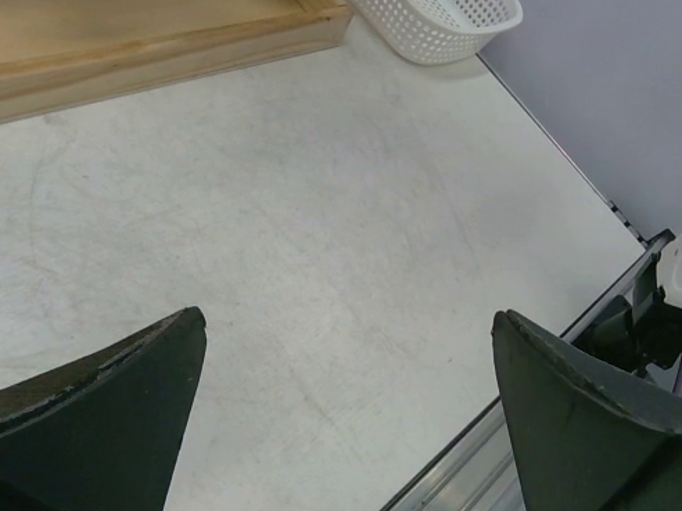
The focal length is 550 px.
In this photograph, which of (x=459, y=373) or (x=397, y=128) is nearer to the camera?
(x=459, y=373)

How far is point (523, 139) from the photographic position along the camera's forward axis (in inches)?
30.87

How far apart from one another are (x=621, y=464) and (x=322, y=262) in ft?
1.532

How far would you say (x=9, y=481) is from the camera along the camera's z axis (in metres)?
0.072

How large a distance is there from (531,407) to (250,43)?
1.883 ft

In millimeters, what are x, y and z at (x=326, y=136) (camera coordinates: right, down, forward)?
(-16, -136, 624)

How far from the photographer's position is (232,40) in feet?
1.904

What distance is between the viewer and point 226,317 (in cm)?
46.7

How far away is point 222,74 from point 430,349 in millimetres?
374

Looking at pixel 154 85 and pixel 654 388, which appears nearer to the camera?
pixel 654 388

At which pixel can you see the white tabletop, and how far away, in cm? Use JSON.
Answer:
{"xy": [275, 223], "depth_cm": 53.6}

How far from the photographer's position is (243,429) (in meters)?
0.426

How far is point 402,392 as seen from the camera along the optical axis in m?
0.497

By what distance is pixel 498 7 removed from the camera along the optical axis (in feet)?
2.708

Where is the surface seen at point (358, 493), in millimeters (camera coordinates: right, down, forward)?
(14, 191, 435)

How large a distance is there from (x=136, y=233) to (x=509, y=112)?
573 millimetres

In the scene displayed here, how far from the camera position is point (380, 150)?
65.0 centimetres

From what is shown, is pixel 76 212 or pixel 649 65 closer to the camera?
pixel 76 212
